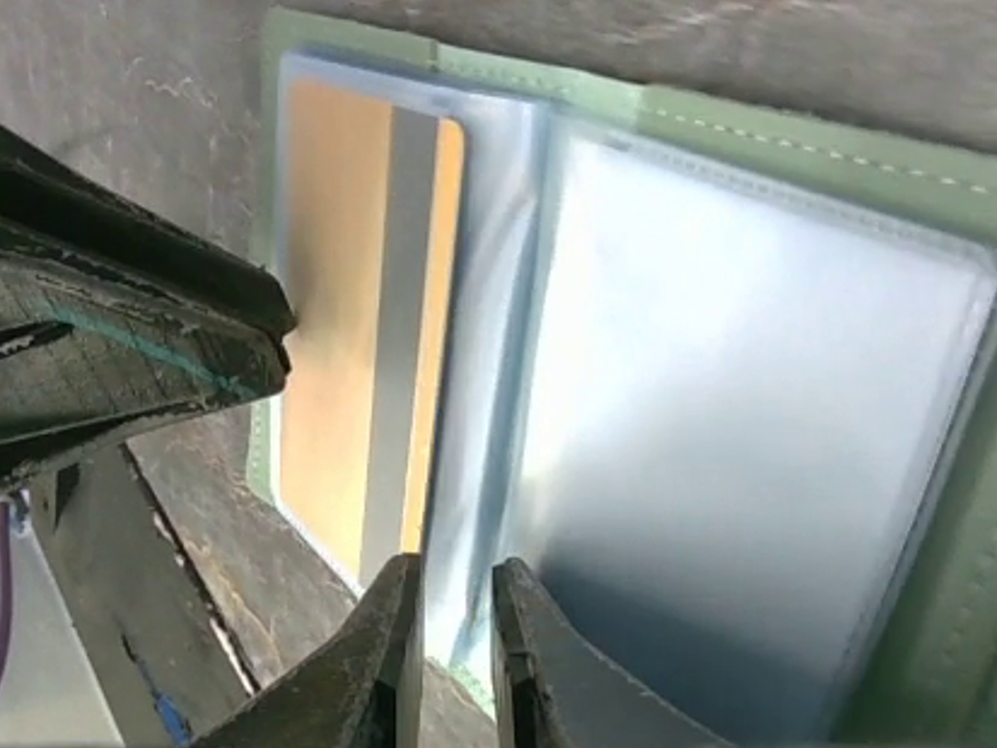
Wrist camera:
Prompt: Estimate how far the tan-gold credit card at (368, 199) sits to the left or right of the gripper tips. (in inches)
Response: left by 0.6 inches

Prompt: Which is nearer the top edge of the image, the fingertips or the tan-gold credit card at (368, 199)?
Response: the tan-gold credit card at (368, 199)

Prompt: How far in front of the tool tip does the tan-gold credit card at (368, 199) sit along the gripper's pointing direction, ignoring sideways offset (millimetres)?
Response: 58 millimetres

